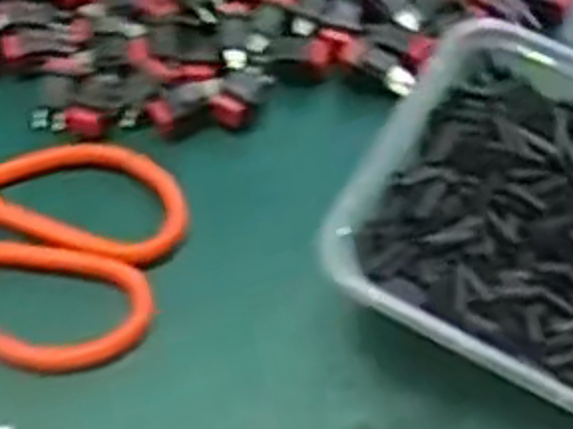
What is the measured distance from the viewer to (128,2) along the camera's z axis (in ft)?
1.374

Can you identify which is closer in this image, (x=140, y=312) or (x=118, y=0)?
(x=140, y=312)

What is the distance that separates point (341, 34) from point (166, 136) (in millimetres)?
72

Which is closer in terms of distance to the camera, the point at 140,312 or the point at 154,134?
the point at 140,312

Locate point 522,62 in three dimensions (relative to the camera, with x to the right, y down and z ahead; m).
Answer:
(0.078, -0.050, 0.380)

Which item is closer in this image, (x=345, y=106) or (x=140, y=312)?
(x=140, y=312)

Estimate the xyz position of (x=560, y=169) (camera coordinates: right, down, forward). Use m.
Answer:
(0.087, -0.014, 0.369)

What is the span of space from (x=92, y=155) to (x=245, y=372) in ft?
0.296

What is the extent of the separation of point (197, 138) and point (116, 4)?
2.36 inches

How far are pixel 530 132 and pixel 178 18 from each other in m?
0.131

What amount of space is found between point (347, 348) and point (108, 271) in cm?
7.9

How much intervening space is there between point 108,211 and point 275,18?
9.2 cm

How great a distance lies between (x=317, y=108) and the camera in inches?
16.33

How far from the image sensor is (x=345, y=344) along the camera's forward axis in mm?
367

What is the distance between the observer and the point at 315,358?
364 millimetres

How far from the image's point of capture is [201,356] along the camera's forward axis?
361 millimetres

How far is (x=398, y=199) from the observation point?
355mm

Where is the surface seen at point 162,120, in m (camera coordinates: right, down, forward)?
(-0.042, -0.032, 0.397)

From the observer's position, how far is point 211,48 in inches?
16.18

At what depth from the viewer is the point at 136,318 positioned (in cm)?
36.5

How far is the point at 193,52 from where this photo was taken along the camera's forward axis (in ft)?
1.347
